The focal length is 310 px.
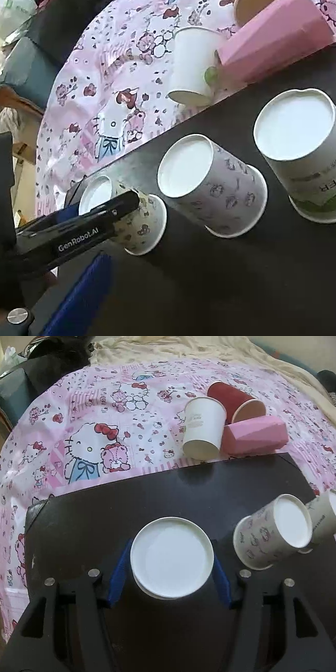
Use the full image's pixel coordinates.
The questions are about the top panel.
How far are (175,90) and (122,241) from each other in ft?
0.574

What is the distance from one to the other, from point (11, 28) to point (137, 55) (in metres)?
0.903

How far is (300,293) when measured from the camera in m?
0.192

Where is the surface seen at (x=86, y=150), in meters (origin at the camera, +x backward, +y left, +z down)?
(-0.506, 0.138, -0.028)

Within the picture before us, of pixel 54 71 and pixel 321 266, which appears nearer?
pixel 321 266

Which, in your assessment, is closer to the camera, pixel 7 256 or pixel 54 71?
pixel 7 256

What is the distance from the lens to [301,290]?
193 millimetres

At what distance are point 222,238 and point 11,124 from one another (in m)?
0.902

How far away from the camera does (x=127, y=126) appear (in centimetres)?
46.5

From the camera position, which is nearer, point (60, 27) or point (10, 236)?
point (10, 236)

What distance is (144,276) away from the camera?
1.004 ft

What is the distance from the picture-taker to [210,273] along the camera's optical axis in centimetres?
25.5

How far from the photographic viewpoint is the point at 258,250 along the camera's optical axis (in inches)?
9.15

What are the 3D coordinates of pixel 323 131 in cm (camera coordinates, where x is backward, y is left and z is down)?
(-14.9, -8.3, -2.0)

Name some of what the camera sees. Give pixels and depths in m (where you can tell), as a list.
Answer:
- dark desk [290, 310]: 0.192 m
- green band [331, 200]
- paper cup [136, 219]: 0.293 m

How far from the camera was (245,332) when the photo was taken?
0.207 meters

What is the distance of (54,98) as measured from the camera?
623 millimetres

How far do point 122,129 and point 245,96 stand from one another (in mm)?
219
